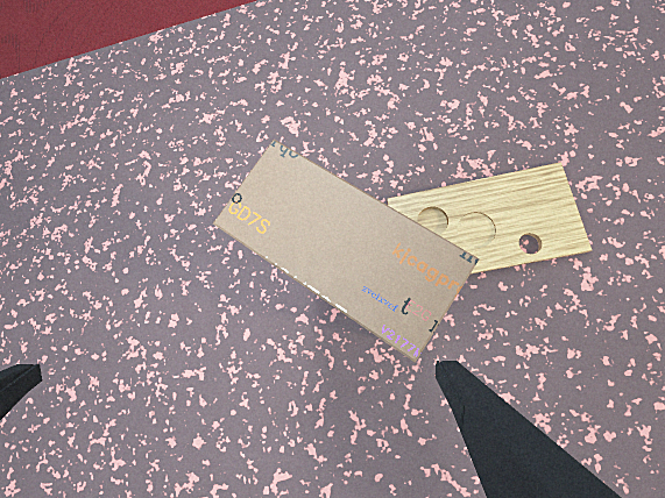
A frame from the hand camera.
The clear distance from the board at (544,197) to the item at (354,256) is 0.4 cm.
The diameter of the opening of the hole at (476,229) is 3.5 cm.
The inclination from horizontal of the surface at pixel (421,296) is 0°.
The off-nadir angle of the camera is 14°.
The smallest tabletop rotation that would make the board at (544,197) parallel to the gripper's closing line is 9°.
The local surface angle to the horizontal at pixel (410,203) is 0°.
